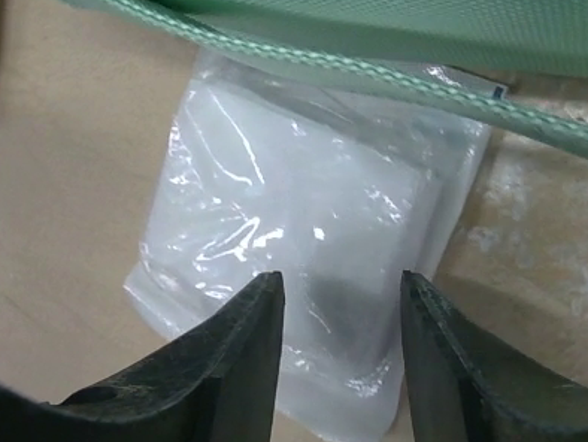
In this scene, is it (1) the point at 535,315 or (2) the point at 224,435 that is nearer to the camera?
(2) the point at 224,435

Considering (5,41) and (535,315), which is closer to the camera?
(535,315)

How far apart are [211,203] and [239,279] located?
0.078ft

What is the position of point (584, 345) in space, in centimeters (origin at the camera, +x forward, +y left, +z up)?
(14.3, -7.4, -3.2)

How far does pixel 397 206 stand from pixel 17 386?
0.18m

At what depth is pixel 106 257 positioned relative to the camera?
217 millimetres

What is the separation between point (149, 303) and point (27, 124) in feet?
0.29

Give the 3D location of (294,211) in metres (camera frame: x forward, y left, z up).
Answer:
(0.163, 0.000, 0.003)

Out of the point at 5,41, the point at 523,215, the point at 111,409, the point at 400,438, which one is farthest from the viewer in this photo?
the point at 5,41

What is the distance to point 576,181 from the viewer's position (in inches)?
5.55

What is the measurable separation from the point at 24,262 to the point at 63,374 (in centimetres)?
4.6

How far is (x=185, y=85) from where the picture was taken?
0.643 feet

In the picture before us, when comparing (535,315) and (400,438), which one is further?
(400,438)

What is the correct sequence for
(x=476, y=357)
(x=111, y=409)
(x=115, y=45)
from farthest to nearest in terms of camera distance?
1. (x=115, y=45)
2. (x=476, y=357)
3. (x=111, y=409)

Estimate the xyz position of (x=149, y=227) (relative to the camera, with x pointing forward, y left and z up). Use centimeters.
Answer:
(18.7, 4.4, -0.2)

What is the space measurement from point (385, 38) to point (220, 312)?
6.3 cm

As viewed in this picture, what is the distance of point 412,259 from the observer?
0.15 meters

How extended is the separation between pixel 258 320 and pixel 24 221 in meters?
0.16

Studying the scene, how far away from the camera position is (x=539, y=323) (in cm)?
14.8

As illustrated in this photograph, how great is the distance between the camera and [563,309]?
14.5 cm

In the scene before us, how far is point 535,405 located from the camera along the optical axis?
0.06m

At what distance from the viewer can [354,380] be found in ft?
0.57

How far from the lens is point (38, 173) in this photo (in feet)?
0.76
